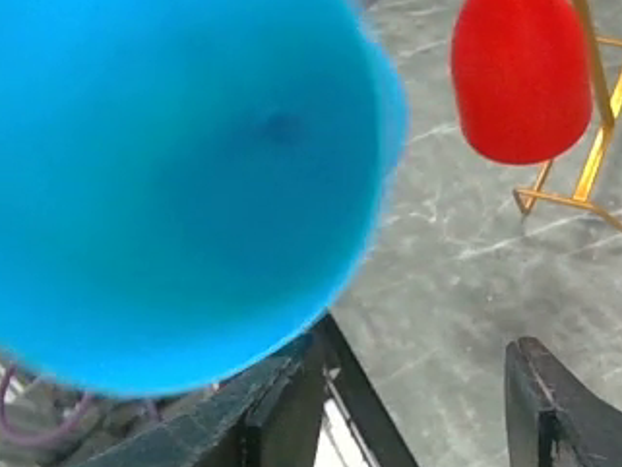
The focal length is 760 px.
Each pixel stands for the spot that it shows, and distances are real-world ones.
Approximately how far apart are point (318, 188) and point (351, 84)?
1.9 centimetres

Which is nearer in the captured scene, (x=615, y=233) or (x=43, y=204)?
(x=43, y=204)

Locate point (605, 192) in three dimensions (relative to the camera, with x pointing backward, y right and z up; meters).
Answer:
(-0.593, 0.239, 0.034)

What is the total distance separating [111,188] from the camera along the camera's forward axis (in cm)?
14.0

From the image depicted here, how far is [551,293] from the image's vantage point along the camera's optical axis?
22.68 inches

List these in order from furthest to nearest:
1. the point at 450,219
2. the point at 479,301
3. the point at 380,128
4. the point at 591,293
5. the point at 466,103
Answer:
the point at 450,219 > the point at 479,301 > the point at 591,293 > the point at 466,103 > the point at 380,128

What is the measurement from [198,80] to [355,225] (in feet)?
0.12

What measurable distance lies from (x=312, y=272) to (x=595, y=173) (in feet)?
1.59

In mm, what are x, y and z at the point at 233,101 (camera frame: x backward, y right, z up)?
(-137, -13, 23)

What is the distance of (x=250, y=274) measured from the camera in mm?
135

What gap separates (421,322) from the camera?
61.7 centimetres

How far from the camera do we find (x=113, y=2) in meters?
0.13

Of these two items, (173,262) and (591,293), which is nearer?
(173,262)

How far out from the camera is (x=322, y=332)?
0.66 metres

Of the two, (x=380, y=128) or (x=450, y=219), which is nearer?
(x=380, y=128)

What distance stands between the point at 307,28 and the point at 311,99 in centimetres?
1.2

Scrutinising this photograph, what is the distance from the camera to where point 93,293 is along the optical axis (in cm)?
13.8

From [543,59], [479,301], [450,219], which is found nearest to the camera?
[543,59]

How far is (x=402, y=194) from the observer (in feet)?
2.21

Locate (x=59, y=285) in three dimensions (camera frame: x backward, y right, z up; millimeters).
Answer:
(-137, -42, -9)

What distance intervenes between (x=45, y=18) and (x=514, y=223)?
531 millimetres

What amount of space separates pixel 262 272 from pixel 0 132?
0.05 metres

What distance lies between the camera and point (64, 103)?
13.5cm
